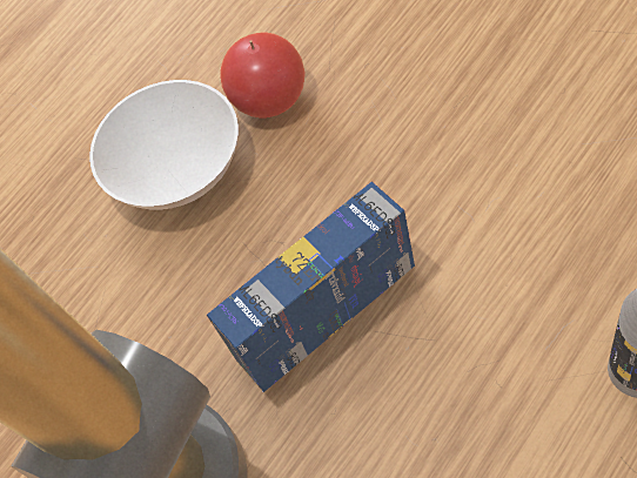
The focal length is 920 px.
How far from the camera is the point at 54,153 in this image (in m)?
0.937

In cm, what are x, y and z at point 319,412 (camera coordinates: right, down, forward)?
(0.0, 14.2, 74.3)

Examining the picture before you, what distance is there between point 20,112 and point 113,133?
0.147 meters

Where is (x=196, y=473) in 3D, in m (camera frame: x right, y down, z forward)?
(-0.092, 0.177, 0.684)

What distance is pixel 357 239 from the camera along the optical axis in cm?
71.1

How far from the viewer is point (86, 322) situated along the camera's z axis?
32.55 inches

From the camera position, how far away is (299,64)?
87.0cm

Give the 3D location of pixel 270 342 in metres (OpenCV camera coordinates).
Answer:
(-0.037, 0.081, 0.712)

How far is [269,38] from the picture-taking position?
865 millimetres

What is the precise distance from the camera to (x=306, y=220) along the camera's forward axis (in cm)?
84.0

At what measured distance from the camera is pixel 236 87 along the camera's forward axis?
33.81 inches

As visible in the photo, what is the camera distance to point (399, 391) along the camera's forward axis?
29.13 inches

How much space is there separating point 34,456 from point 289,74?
0.434m

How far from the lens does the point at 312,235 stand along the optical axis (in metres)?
0.720

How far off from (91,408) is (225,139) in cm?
39.9
